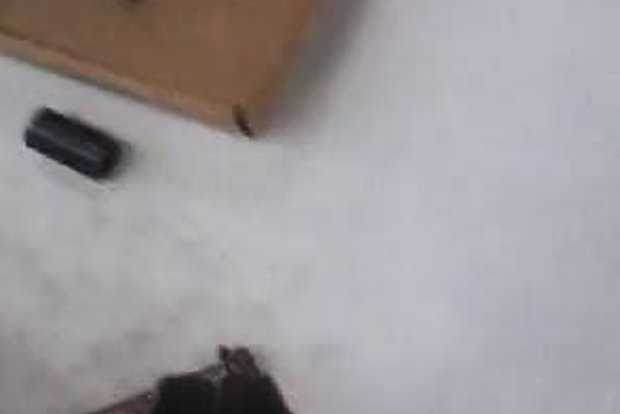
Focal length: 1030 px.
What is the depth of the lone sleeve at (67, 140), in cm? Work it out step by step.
Physical span ≈ 3.8 cm
Endpoints: (31, 122), (117, 166)
Apparent span = √((117 - 31)² + (166 - 122)²) = 97 px
Distance = focal length · physical span / apparent span = 1030 · 3.8 / 97 = 40.4 cm
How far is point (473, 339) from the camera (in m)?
0.374
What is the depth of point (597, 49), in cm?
39.0
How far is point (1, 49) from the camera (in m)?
0.403
